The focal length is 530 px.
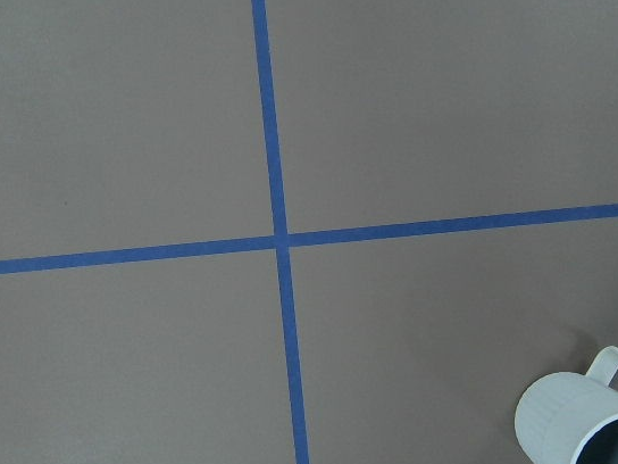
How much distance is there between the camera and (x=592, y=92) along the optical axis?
39.5cm

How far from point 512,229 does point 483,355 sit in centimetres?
9.8

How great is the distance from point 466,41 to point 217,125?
19.6cm

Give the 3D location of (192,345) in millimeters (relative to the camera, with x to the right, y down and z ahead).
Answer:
(-88, 85, 399)

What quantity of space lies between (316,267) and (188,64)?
0.587 ft

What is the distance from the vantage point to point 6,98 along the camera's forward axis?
0.401 metres

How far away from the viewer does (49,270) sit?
401 millimetres

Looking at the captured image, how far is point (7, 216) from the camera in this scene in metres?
0.401

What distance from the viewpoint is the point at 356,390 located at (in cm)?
39.8

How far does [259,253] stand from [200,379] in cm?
10.6

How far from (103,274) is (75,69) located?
0.154 meters

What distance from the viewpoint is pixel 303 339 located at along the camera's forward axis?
0.398m

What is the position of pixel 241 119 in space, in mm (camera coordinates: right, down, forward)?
(-50, -83, 399)

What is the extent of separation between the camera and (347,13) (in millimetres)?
397

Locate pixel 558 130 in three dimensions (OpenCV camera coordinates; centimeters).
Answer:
(18.8, -7.7, 39.5)

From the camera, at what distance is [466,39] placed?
1.300 feet

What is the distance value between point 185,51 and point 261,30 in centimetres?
5.9

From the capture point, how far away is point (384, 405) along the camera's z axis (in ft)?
1.303
